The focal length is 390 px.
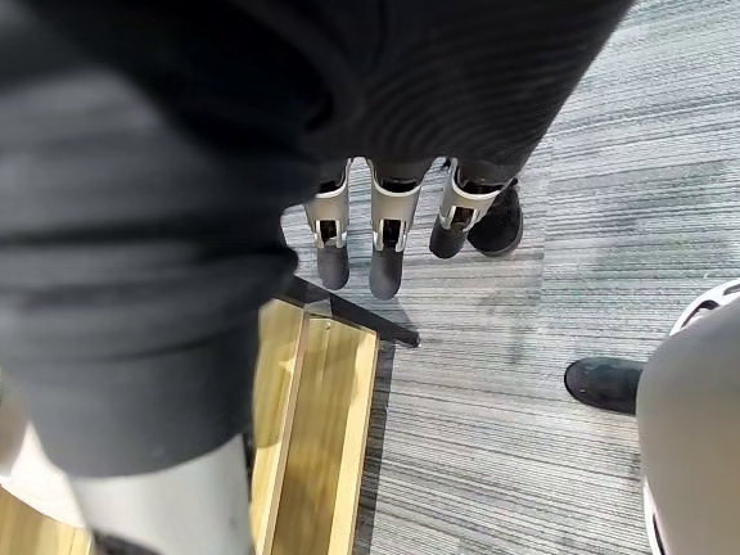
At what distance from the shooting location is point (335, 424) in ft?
1.772

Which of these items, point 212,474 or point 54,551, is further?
point 54,551

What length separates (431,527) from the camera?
0.552 metres

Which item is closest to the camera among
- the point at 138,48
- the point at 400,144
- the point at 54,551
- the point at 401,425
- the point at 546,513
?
the point at 138,48

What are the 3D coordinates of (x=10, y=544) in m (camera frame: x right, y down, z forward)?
(-0.308, 0.228, 0.301)

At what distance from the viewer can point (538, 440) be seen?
0.523 metres

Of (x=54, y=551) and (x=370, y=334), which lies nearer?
(x=54, y=551)

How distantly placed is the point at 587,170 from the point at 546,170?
0.055m

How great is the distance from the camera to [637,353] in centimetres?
50.0

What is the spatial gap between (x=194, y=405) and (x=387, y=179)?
79mm

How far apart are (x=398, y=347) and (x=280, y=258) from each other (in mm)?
608

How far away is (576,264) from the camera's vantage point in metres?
0.560

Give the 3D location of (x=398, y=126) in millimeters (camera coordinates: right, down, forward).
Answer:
(5, -26, 69)

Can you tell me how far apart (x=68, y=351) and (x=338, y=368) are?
52.6cm

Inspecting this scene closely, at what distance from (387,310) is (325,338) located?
180 millimetres

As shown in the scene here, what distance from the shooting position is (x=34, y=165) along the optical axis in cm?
3.6

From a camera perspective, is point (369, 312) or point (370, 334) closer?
point (369, 312)

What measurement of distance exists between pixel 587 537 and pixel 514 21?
0.611 metres

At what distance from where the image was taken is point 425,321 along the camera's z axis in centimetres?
63.8

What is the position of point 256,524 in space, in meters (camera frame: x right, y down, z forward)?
(-0.115, 0.251, 0.372)

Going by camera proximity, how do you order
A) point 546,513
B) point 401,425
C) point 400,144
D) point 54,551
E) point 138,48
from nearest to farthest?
point 138,48 < point 400,144 < point 54,551 < point 546,513 < point 401,425

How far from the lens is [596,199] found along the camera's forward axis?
0.571m

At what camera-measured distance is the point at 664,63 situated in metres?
0.578
